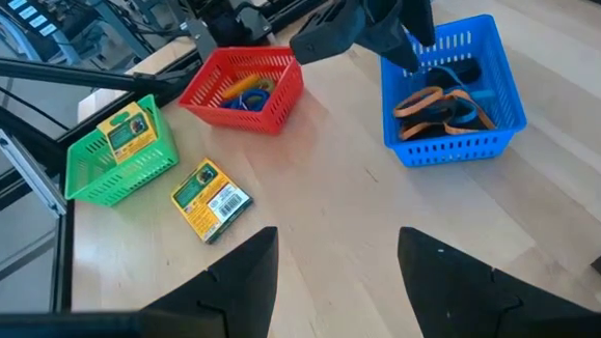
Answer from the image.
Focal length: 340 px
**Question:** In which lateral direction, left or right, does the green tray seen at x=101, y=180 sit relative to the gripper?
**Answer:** Left

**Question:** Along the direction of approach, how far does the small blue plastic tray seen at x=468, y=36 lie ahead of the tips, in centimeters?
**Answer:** 29.5 centimeters

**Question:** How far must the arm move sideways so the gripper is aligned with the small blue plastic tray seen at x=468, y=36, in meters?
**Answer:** 0.157 meters to the right

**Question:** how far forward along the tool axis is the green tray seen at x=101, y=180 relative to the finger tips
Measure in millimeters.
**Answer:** 318 millimeters

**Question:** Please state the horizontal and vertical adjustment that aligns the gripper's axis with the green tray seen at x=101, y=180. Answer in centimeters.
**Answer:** 28.8 centimeters to the left, then 9.4 centimeters down

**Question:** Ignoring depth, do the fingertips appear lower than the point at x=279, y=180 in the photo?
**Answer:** Yes

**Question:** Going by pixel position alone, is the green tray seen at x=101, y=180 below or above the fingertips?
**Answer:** Above

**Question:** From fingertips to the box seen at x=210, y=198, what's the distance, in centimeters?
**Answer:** 33.0 centimeters

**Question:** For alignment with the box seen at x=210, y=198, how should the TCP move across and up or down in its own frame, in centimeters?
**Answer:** 13.4 centimeters to the left, then 10.4 centimeters down

